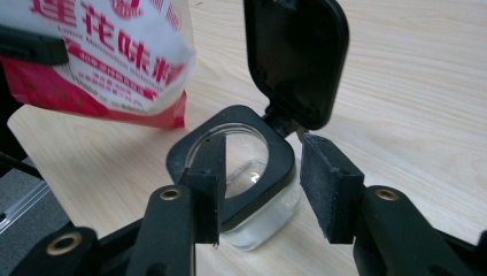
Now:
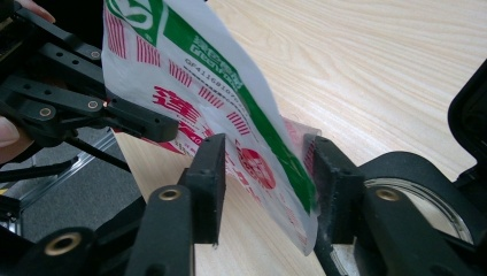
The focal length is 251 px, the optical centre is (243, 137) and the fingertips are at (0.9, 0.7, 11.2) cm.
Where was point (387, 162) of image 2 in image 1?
[223, 114]
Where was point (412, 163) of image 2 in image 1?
[239, 111]
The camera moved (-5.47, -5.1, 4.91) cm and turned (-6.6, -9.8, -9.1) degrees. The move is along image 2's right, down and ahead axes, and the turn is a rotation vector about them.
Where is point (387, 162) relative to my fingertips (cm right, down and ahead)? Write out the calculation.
Same point in image 1: (223, 114)
Lens distortion: small
Without the rotation = (223, 114) rotated by (6.6, 9.8, 9.1) degrees = (272, 85)
Shift in x = 272 - 387 = -115 px
Pixels from centre = 272 - 243 = 29 px
Depth = (focal length * move right - pixels from centre * move ahead) / shift = (251 * (-5.47) - 29 * 4.91) / (-115) = (-1372.97 - 142.39) / (-115) = -1515.36 / (-115) = 13.2 cm
Right of the camera = (x - centre x) * depth / focal length = (387 - 243) * 13.2 / 251 = 7.6 cm
Down from the camera = (y - centre y) * depth / focal length = (162 - 137) * 13.2 / 251 = 1.3 cm
From the fingertips = (right, down, depth) - fingertips = (7.6, 1.3, 13.2) - (0.9, 0.7, 11.2) = (6.7, 0.6, 2.0) cm
Between the fingers? no
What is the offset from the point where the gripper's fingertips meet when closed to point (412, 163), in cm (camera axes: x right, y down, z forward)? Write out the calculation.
Same point in image 1: (239, 111)
Lens distortion: small
Without the rotation = (239, 111) rotated by (6.6, 9.8, 9.1) degrees = (289, 84)
Shift in x = 289 - 412 = -123 px
Pixels from centre = 289 - 243 = 46 px
Depth = (focal length * move right - pixels from centre * move ahead) / shift = (251 * (-5.47) - 46 * 4.91) / (-123) = (-1372.97 - 225.86) / (-123) = -1598.83 / (-123) = 13.0 cm
Right of the camera ≈ 8.9 cm
Down from the camera ≈ 1.4 cm
From the fingertips = (right, down, depth) - fingertips = (8.9, 1.4, 13.0) - (0.9, 0.7, 11.2) = (8.0, 0.7, 1.8) cm
Between the fingers? no
